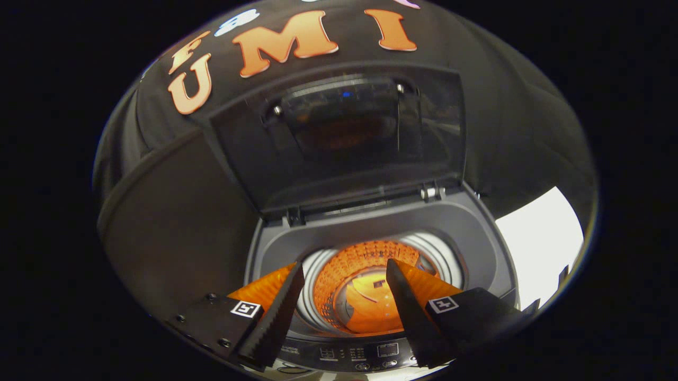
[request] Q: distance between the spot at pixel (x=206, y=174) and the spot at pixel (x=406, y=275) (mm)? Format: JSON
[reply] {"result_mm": 303}
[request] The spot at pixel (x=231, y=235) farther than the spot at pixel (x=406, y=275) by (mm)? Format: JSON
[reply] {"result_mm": 130}
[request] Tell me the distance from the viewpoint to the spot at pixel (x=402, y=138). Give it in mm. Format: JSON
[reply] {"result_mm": 243}
